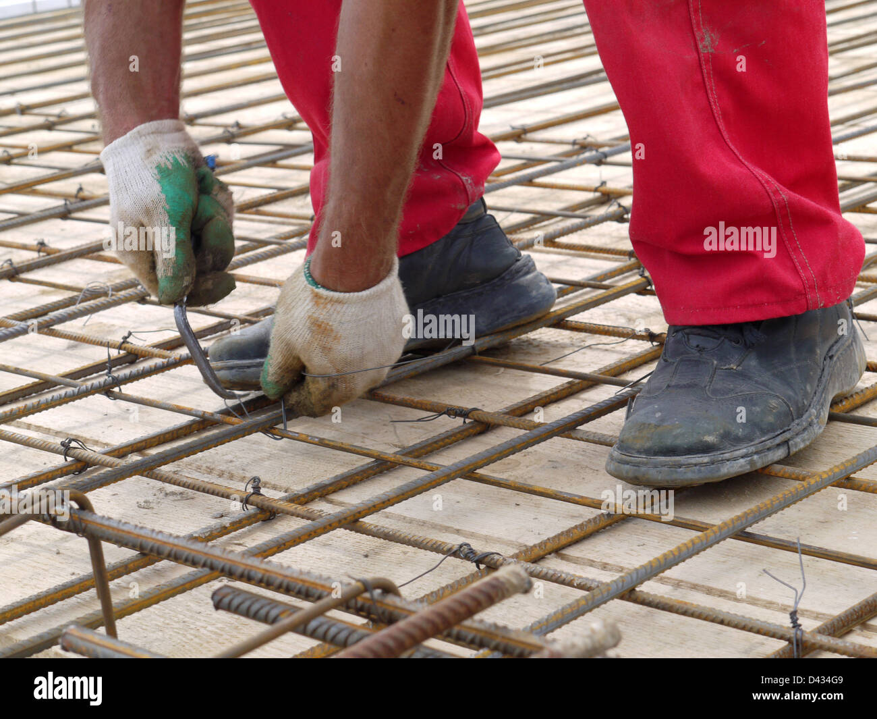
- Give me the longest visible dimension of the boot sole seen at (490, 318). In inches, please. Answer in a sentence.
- The actual length of the boot sole seen at (490, 318) is close to 12.1 inches.
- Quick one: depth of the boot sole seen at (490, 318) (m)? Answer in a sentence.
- The range from the camera to the boot sole seen at (490, 318) is 1.504 meters.
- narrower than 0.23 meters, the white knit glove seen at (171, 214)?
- yep
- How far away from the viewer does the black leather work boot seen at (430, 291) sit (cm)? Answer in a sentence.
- The depth of the black leather work boot seen at (430, 291) is 150.4 centimeters.
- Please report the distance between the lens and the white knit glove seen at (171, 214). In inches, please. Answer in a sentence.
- In this image, the depth of the white knit glove seen at (171, 214) is roughly 51.5 inches.
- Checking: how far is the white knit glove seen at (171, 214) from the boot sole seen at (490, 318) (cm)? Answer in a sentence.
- The Euclidean distance from the white knit glove seen at (171, 214) to the boot sole seen at (490, 318) measures 32.6 centimeters.
